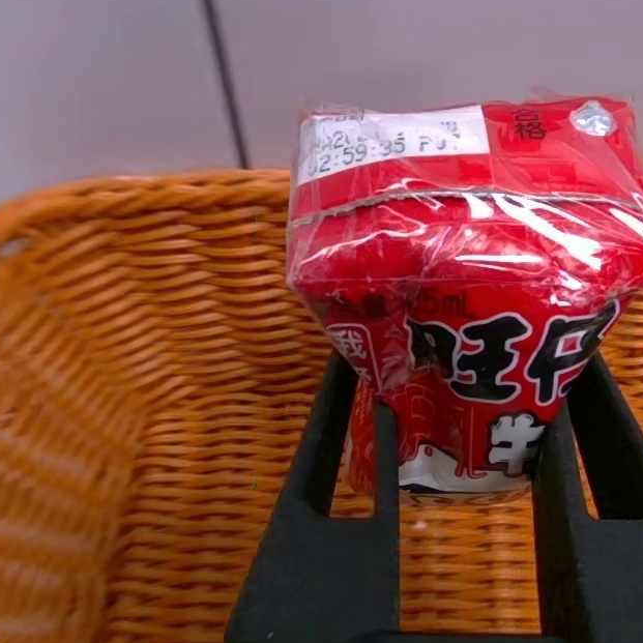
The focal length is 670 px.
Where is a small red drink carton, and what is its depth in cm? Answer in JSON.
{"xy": [467, 301], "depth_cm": 7.7}
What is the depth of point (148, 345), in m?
0.248
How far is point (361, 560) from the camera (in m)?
0.075
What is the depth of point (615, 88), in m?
0.205
